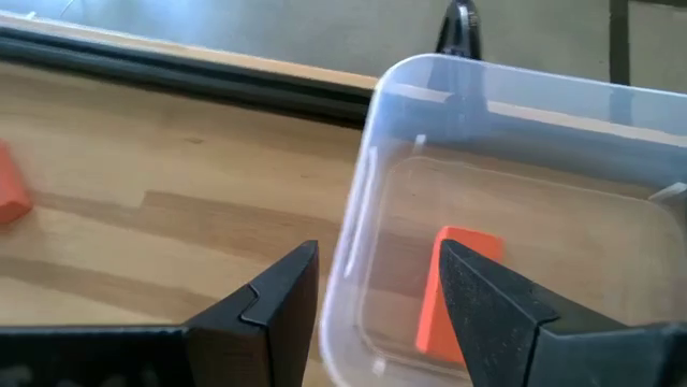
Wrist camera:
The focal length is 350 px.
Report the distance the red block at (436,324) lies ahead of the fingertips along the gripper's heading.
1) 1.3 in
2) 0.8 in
1
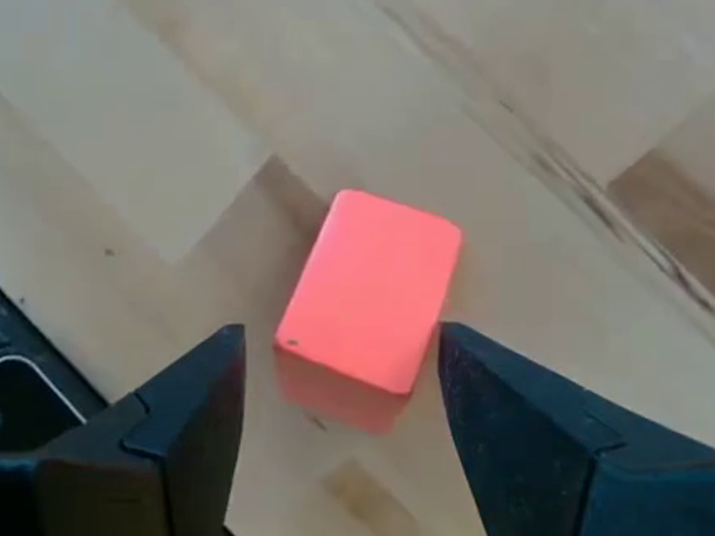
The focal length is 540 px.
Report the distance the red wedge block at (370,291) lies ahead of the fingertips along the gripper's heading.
0.2 in
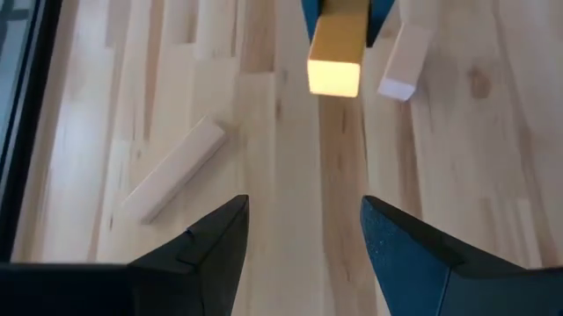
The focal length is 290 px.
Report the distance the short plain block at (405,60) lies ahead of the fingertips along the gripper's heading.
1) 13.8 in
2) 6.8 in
2
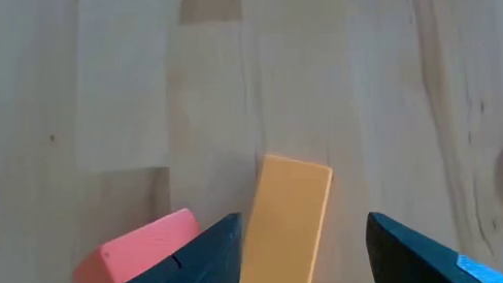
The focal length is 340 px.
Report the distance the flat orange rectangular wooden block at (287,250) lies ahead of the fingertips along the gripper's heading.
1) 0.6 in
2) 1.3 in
1
